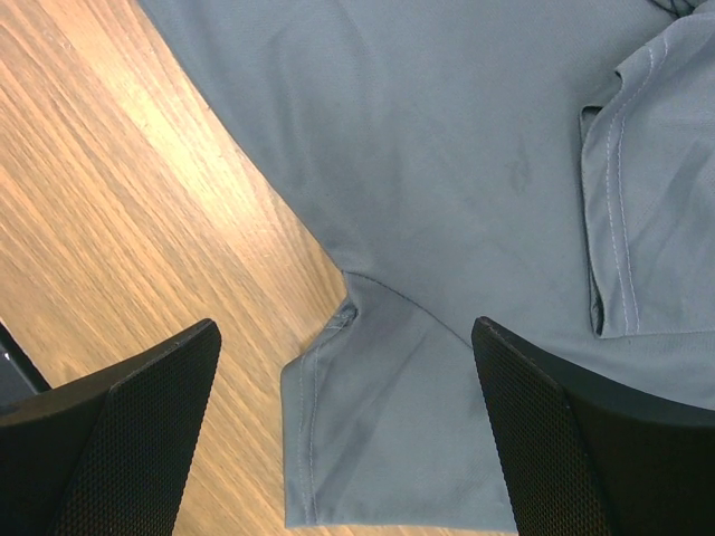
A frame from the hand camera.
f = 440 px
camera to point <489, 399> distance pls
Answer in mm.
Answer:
About 131 millimetres
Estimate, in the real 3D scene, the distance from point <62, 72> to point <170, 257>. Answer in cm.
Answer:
About 11.5 centimetres
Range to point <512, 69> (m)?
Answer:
About 0.207 metres
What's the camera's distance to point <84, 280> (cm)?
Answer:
About 24.8 centimetres
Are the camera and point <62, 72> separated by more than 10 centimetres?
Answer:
Yes
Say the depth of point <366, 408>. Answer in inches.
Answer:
About 9.2 inches
